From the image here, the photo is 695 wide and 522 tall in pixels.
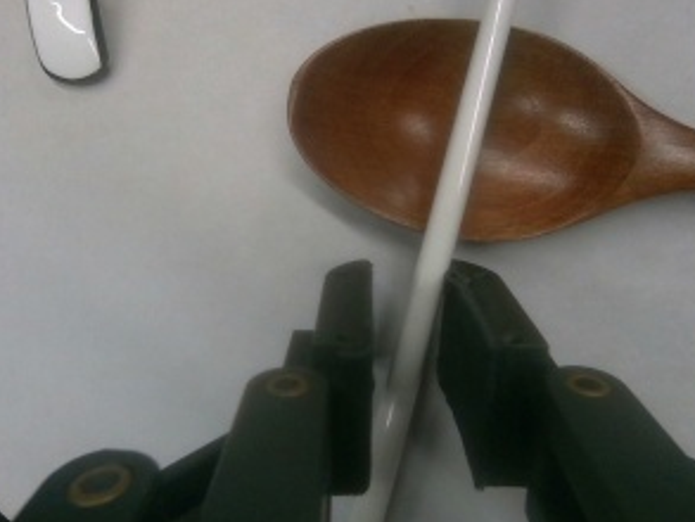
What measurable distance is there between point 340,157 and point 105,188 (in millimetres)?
62

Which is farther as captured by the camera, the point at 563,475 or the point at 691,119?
the point at 691,119

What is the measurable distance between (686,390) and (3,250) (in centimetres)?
15.9

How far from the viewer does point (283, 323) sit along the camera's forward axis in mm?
117

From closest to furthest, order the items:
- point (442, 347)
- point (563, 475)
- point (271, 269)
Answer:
point (563, 475) → point (442, 347) → point (271, 269)

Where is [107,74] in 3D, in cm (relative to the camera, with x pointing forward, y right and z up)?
(12.5, -5.7, 4.5)

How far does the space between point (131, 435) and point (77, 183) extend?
0.062 m

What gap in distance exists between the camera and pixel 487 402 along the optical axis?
0.069 metres

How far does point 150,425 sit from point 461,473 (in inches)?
2.84

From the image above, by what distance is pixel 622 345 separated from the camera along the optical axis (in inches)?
4.15

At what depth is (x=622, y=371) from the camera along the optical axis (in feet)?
0.345

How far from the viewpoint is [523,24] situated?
10.9 centimetres

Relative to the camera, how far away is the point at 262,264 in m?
0.118

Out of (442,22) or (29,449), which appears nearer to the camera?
(442,22)

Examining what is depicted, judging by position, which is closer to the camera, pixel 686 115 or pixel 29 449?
pixel 686 115

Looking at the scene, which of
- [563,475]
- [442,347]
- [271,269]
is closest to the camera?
[563,475]

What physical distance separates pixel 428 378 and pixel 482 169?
44 mm

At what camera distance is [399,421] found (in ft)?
0.295

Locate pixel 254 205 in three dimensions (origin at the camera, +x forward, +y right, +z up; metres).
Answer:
(0.119, -0.021, 0.013)

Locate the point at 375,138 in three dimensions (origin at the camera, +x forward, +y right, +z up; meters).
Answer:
(0.097, 0.005, 0.023)

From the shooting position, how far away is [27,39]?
12.9cm

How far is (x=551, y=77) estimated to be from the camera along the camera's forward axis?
0.096m
